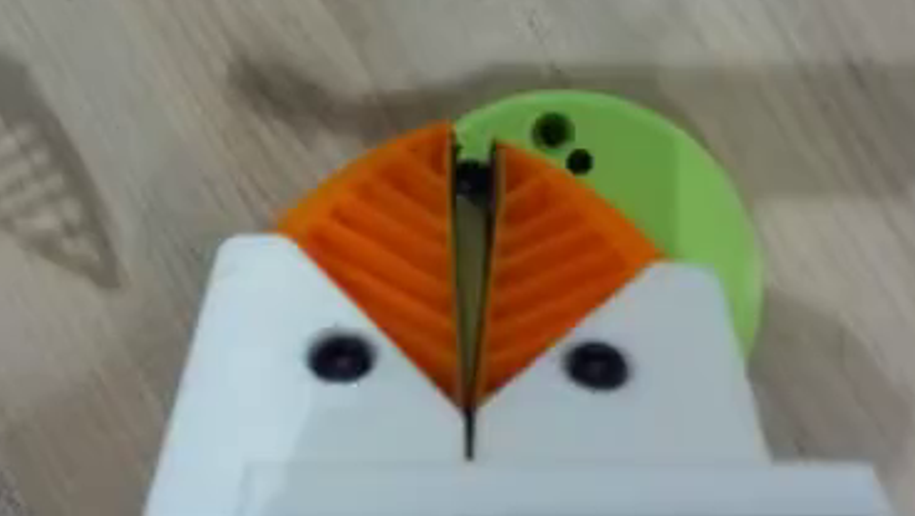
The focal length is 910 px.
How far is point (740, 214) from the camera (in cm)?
20.1
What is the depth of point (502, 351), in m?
0.143
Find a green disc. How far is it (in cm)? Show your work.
Position in the image: (611, 140)
Edge pixels: (507, 98), (760, 273)
Size in pixels = sqrt((760 - 507)^2 + (273 - 98)^2) = 308 px
Actual size ≈ 6.8 cm
Distance = focal length * actual size / size in pixels = 910 * 6.8 / 308 = 20.1 cm
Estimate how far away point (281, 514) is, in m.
0.105
